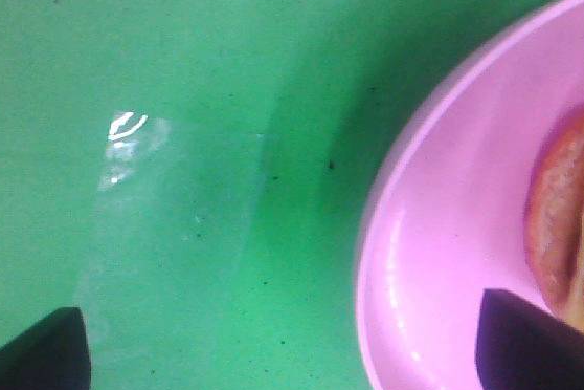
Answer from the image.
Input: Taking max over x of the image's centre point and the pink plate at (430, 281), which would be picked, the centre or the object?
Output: The object.
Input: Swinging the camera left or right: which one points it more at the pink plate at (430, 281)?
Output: Right.
